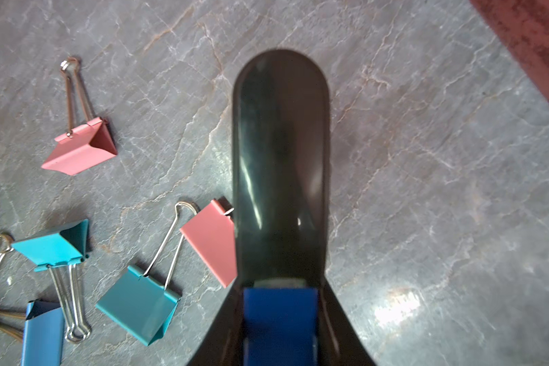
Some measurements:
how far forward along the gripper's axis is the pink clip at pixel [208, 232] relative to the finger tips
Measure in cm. 6.6 cm
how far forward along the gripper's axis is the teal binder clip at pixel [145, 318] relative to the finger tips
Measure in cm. 4.2 cm
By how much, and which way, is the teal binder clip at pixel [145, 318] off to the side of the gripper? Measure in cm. left 10.2 cm
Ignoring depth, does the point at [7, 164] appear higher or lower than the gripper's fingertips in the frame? higher
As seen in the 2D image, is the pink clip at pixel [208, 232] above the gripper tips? yes
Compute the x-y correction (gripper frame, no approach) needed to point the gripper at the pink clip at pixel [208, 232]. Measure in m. left 0.052 m, down 0.033 m
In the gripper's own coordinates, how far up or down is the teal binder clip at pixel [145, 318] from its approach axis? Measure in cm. down 9.1 cm
